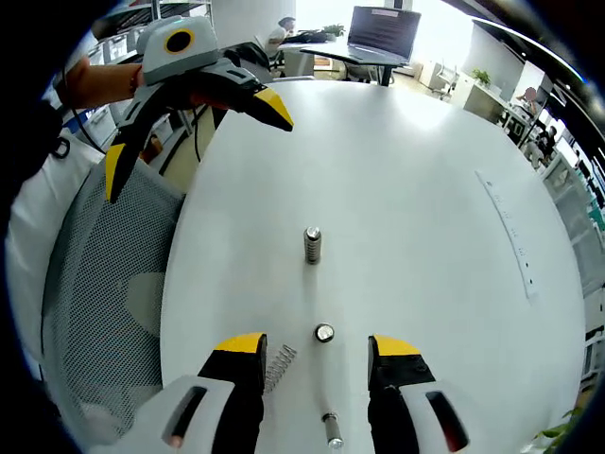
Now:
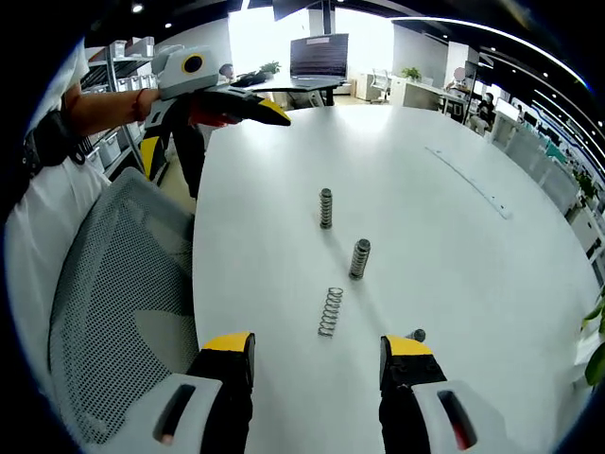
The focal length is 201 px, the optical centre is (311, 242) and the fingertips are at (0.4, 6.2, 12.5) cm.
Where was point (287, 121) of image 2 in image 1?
[289, 124]
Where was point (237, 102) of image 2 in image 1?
[234, 89]
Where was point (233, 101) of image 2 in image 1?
[230, 87]
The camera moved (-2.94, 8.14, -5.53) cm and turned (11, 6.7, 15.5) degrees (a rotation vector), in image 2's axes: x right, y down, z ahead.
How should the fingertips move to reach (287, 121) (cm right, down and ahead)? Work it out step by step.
In image 1: (289, 124)
Lens distortion: too large to triangulate
Estimated depth ~ 19.8 cm
Right of the camera ~ -2.7 cm
Down from the camera ~ -13.8 cm
Offset = (right, down, depth) - fingertips = (-2.7, -13.8, 19.8) - (0.4, 6.2, 12.5) = (-3.1, -20.0, 7.3) cm
Is that point where the fingertips would close? no
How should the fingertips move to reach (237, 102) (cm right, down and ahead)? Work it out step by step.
In image 1: (234, 89)
Lens distortion: too large to triangulate
Estimated depth ~ 18.3 cm
Right of the camera ~ -8.7 cm
Down from the camera ~ -16.5 cm
Offset = (right, down, depth) - fingertips = (-8.7, -16.5, 18.3) - (0.4, 6.2, 12.5) = (-9.1, -22.7, 5.8) cm
Is that point where the fingertips would close? no
